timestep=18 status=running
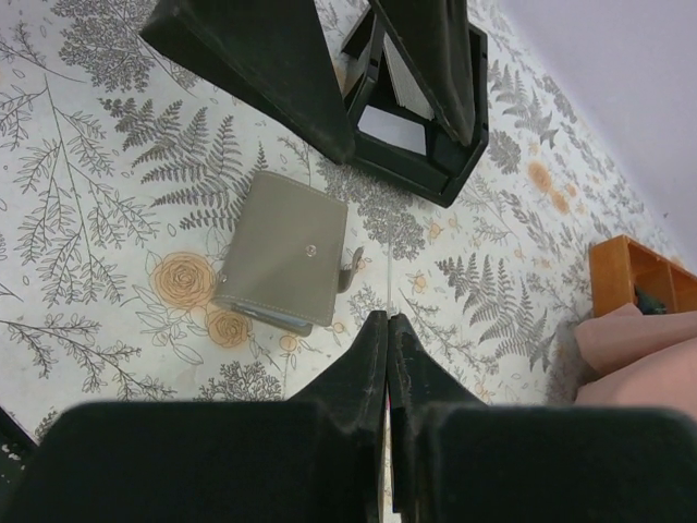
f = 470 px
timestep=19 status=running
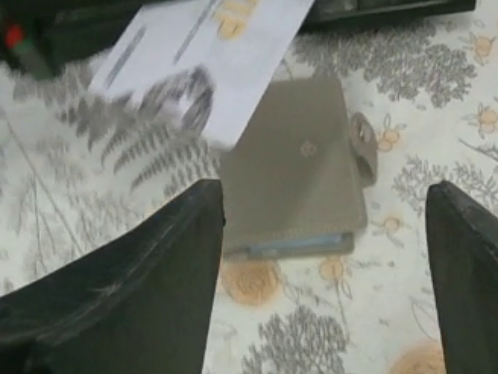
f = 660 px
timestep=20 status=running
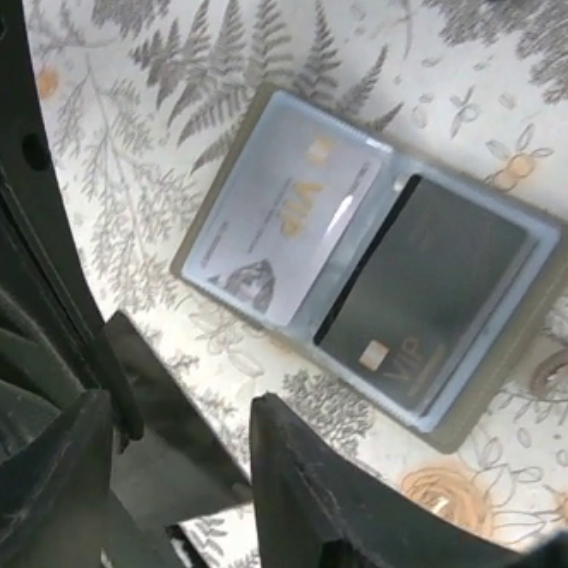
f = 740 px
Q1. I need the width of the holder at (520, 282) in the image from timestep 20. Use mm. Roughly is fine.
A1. 97 mm

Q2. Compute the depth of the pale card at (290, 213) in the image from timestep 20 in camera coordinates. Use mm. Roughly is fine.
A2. 333 mm

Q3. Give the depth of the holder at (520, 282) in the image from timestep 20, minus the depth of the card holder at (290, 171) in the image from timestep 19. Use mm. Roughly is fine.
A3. -77 mm

